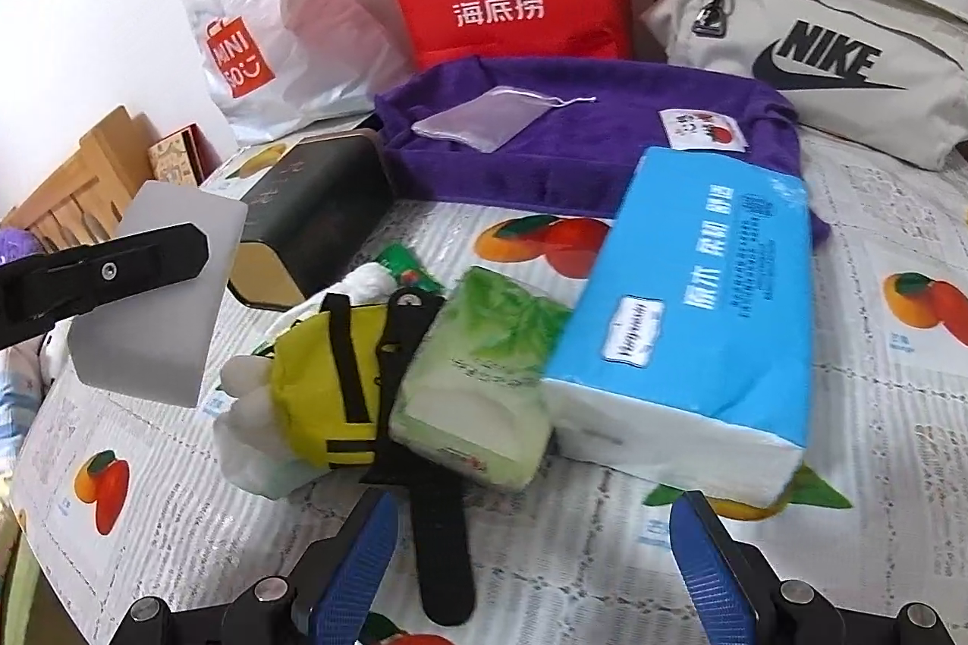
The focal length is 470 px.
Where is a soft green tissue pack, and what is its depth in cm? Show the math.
Pixel: (467, 408)
Edges: (420, 346), (542, 402)
Size in pixels = sqrt((542 - 420)^2 + (402 - 346)^2) = 134 px
Actual size: about 4.9 cm
Distance = focal length * actual size / size in pixels = 470 * 4.9 / 134 = 17.2 cm
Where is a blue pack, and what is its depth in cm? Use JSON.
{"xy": [677, 374], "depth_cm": 13.8}
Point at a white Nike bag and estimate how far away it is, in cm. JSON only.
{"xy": [867, 83], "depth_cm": 26.6}
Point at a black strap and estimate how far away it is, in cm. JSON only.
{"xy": [336, 306], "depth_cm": 20.1}
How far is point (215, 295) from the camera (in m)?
0.129
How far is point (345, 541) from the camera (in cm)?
8.8
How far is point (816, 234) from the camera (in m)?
0.241
